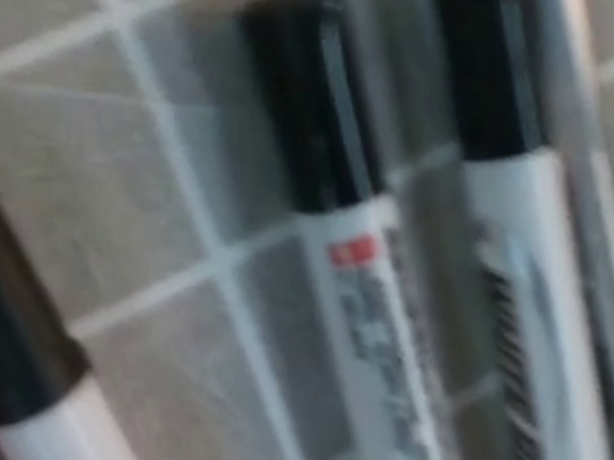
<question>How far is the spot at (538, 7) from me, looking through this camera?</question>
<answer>20.4 cm</answer>
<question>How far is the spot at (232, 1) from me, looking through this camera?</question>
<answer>19.1 cm</answer>
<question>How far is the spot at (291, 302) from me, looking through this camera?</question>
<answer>20.0 cm</answer>
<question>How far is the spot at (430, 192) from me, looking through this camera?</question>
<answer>20.7 cm</answer>
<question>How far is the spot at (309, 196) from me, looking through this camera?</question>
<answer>18.9 cm</answer>
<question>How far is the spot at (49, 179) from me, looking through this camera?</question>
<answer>18.2 cm</answer>
